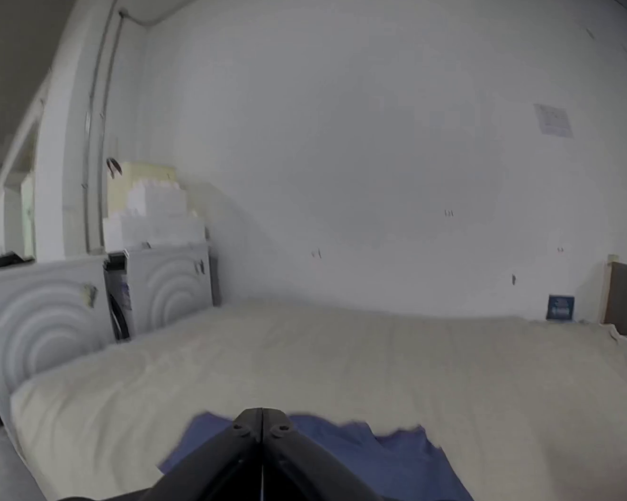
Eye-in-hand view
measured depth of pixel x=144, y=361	61 cm
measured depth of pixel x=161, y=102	165 cm
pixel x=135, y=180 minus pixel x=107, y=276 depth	27 cm
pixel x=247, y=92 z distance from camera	142 cm
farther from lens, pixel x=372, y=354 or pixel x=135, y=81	pixel x=135, y=81
